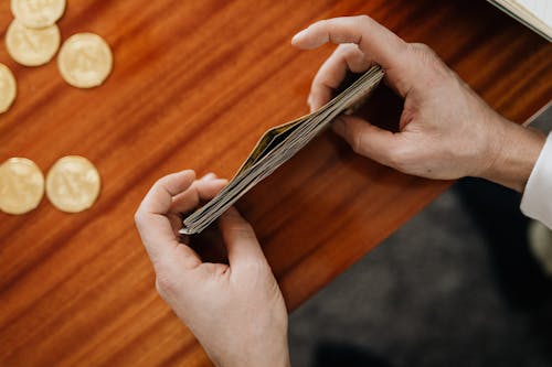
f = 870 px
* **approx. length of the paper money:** 6.1 in.
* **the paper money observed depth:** 20.3 in.
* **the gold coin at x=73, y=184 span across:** 1.5 in.
